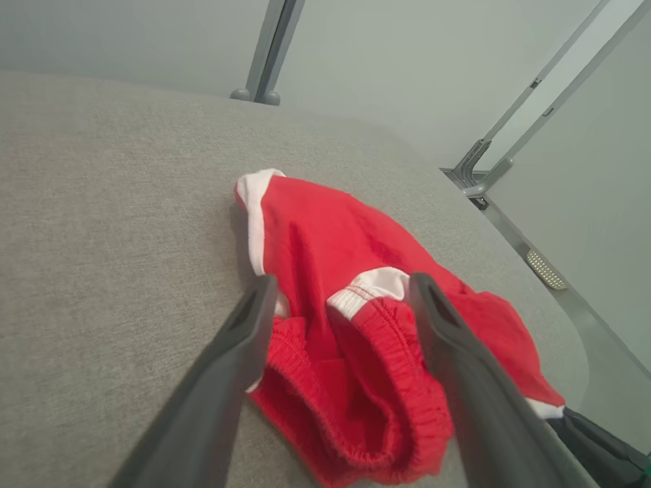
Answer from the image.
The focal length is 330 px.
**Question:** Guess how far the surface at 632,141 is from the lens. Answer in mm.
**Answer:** 838 millimeters

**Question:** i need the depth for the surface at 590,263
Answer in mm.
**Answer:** 930 millimeters

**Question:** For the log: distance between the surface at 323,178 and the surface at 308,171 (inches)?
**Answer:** 0.6 inches

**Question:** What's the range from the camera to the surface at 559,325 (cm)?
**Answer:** 37.5 centimeters

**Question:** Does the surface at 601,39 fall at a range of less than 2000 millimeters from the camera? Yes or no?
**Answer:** yes

